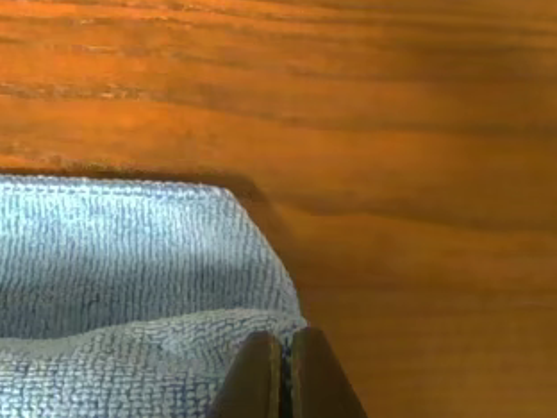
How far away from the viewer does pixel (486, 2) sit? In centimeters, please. Close to 18.7 cm.
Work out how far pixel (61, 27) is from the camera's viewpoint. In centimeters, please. The camera is 17.4 cm from pixel (61, 27).
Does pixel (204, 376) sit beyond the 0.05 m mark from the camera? yes
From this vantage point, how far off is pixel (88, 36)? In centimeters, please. Maybe 17.4 cm.
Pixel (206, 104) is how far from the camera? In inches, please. It's 6.8 in away.
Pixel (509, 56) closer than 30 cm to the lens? yes
